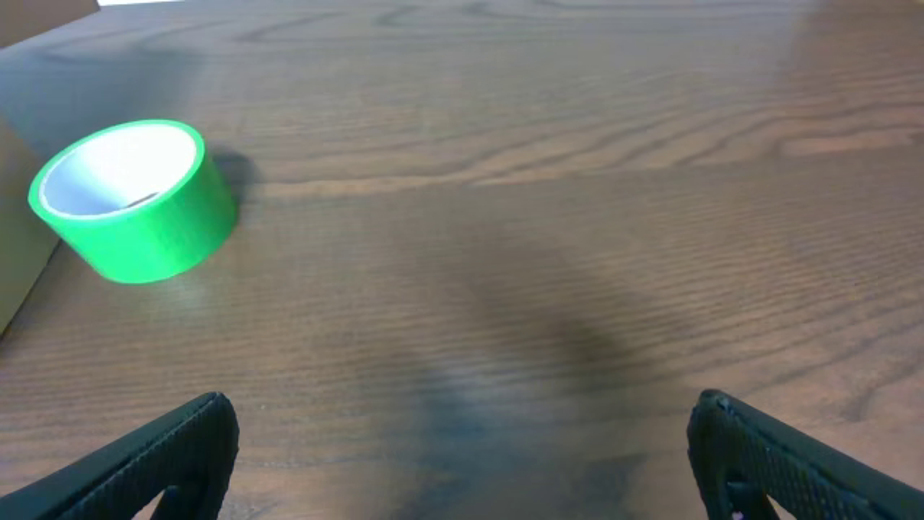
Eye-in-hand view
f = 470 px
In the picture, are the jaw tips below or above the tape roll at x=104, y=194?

below

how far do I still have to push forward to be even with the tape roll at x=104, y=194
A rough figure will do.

about 21 centimeters

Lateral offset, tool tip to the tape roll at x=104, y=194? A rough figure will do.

left by 22 centimeters

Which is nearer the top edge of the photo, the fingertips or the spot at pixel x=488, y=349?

the spot at pixel x=488, y=349

